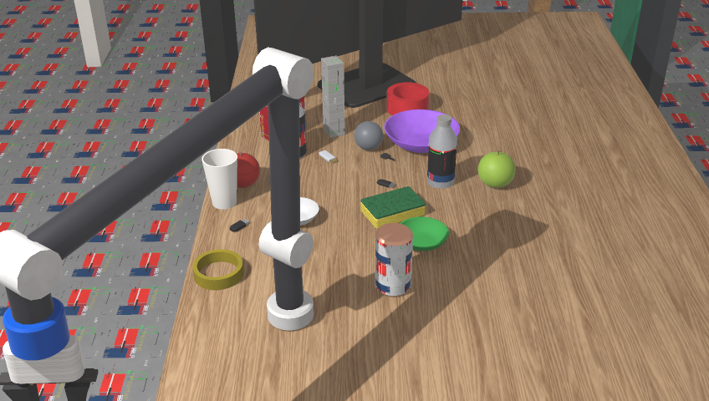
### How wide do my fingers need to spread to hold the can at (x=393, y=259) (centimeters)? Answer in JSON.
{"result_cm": 6}

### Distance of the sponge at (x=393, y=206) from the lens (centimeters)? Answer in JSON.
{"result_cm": 177}

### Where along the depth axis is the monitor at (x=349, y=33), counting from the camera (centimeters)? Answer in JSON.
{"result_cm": 217}

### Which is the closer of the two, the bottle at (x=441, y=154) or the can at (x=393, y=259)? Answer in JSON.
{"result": "can"}

